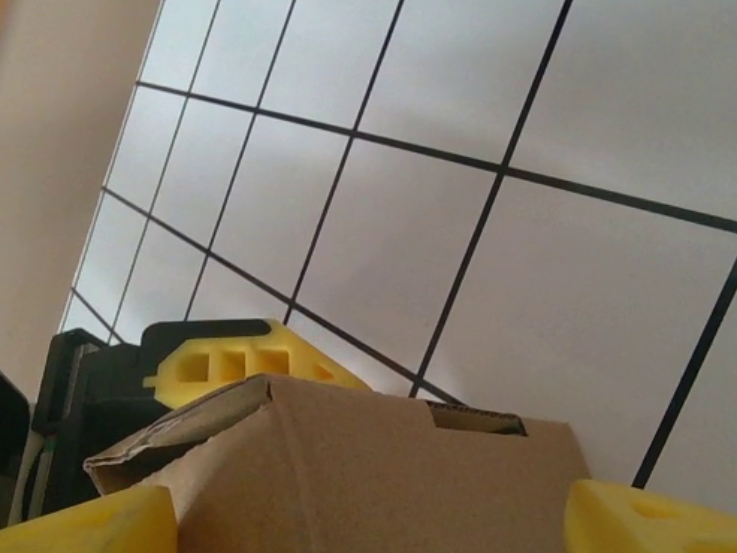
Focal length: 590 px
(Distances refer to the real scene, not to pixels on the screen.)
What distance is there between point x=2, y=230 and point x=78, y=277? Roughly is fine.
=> ~9 centimeters
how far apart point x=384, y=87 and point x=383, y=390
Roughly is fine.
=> ~16 centimeters
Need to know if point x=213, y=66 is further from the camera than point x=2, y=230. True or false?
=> false
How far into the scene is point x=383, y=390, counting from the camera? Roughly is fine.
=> ~28 centimeters
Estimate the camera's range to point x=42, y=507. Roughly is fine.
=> ~16 centimeters
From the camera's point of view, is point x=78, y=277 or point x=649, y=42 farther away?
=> point x=78, y=277
